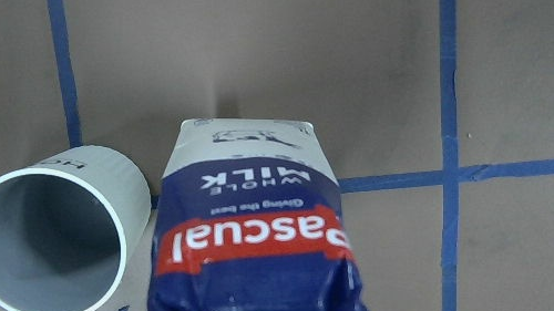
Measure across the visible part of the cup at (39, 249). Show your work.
True span: about 11.4 cm
Endpoints: (2, 307), (105, 147)
Span in the image = sqrt((105 - 2)^2 + (307 - 147)^2) = 190 px
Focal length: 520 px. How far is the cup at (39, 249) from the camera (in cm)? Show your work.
Distance from the camera = focal length * true span / span in the image = 520 * 11.4 / 190 = 31.2 cm
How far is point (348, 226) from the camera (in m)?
0.351
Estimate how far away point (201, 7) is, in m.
0.321
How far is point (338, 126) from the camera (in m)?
0.335
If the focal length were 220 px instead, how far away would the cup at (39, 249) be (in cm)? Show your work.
Distance from the camera = focal length * true span / span in the image = 220 * 11.4 / 190 = 13.2 cm
